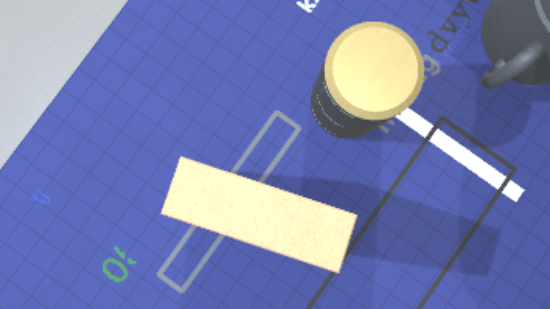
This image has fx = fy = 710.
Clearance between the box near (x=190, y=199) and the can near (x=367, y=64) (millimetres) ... 49 mm
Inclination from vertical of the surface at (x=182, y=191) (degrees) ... 90 deg
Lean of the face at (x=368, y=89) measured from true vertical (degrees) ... 90 deg
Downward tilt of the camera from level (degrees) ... 87 deg
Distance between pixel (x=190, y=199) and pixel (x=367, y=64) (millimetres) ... 116 mm
